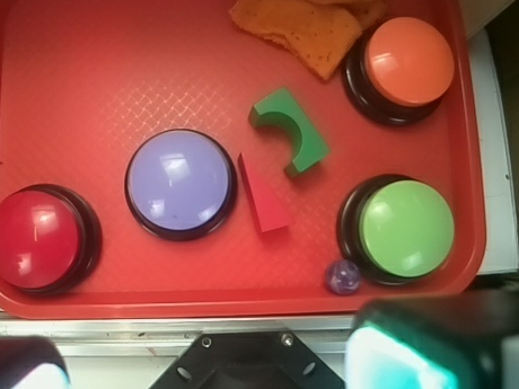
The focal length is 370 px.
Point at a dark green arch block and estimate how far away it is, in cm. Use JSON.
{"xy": [291, 131], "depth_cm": 28.8}
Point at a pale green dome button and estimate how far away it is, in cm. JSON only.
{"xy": [407, 228], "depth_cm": 26.4}
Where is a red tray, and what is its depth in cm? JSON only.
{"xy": [98, 63], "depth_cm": 30.5}
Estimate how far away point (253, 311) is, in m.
0.29
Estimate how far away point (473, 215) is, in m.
0.29
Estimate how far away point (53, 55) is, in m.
0.31
